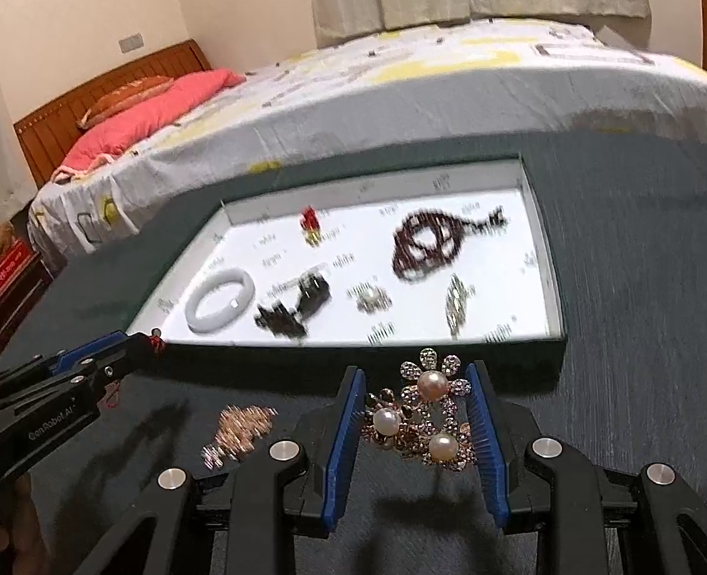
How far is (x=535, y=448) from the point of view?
70 millimetres

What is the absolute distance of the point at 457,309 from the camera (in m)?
0.231

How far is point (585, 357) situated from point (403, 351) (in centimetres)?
10.0

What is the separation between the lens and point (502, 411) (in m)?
0.086

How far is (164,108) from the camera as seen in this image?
4.080 feet

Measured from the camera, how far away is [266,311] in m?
0.267

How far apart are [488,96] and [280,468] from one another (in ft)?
1.755

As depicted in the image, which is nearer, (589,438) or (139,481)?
(589,438)

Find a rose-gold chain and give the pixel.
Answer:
(239,429)

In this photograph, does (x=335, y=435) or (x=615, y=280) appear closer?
(x=335, y=435)

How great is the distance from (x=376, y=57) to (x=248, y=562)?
3.457 feet

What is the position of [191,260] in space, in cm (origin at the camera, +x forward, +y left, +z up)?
(37.0, 16.8, 2.6)

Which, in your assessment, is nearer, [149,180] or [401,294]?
[401,294]

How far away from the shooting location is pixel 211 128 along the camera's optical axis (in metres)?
0.720

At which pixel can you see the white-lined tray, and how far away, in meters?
(552, 263), 0.196 meters

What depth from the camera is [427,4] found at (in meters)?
1.413

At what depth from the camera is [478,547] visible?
0.420ft

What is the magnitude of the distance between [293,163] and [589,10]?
162.3 centimetres

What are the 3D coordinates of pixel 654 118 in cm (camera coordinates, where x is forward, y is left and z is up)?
(37.9, -41.5, 24.4)
